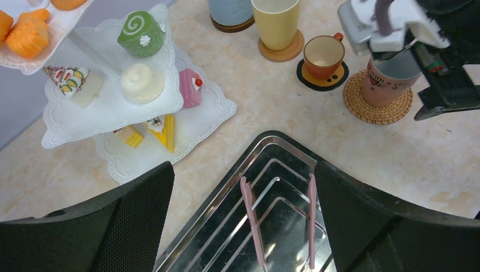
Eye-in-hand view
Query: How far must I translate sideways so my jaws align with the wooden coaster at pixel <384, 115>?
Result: 22.7 cm right, roughly.
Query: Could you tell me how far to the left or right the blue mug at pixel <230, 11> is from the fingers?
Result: 2.8 cm left, more or less.
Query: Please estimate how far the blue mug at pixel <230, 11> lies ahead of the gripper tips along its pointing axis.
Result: 42.6 cm in the pointing direction.
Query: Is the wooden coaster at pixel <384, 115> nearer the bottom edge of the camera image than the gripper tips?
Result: No.
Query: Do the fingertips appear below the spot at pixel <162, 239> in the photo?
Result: No.
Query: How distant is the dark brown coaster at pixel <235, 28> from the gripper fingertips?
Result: That's about 44.4 cm.
